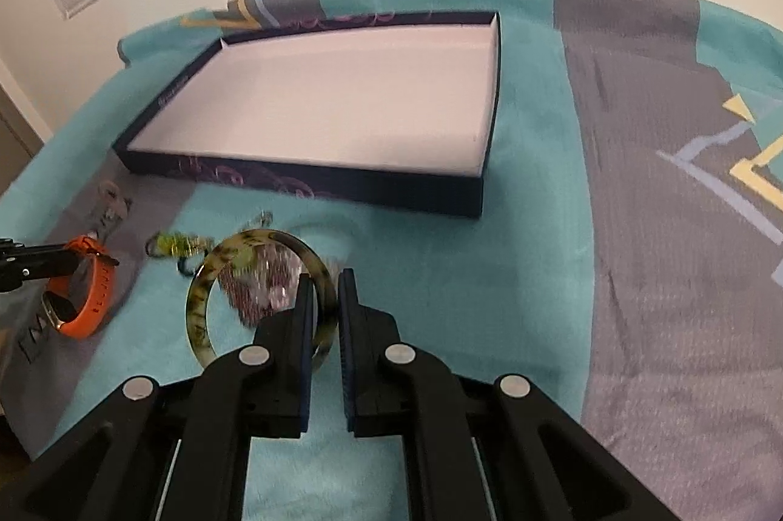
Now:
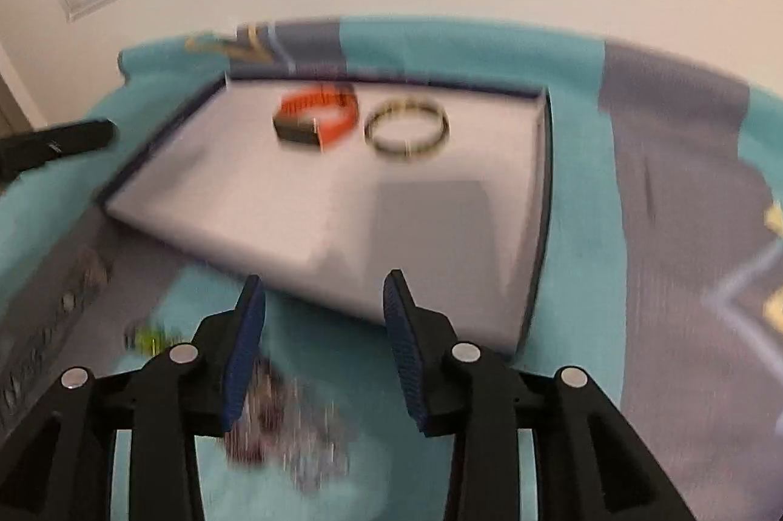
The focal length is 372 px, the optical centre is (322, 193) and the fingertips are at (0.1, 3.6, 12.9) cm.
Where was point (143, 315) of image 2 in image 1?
[162, 228]
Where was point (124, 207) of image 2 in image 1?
[142, 147]
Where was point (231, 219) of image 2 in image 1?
[237, 142]
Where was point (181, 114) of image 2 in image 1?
[183, 74]
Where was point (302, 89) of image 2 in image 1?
[289, 41]
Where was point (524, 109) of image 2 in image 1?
[479, 32]
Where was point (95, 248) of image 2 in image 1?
[116, 184]
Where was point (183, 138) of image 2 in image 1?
[188, 90]
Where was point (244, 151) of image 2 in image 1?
[242, 93]
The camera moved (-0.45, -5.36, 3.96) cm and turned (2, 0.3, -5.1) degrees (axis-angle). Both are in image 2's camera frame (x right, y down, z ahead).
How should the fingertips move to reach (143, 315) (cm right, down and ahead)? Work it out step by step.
In image 1: (162, 228)
Lens distortion: too large to triangulate
Depth ≈ 20.6 cm
Right of the camera ≈ -11.2 cm
Down from the camera ≈ 7.7 cm
Offset = (right, down, depth) - fingertips = (-11.2, 7.7, 20.6) - (0.1, 3.6, 12.9) = (-11.3, 4.1, 7.7) cm
Between the fingers? no
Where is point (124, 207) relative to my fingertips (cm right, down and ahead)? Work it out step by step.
In image 1: (142, 147)
Lens distortion: too large to triangulate
Depth ≈ 27.0 cm
Right of the camera ≈ -16.0 cm
Down from the camera ≈ 1.2 cm
Offset = (right, down, depth) - fingertips = (-16.0, 1.2, 27.0) - (0.1, 3.6, 12.9) = (-16.1, -2.4, 14.1) cm
Between the fingers? no
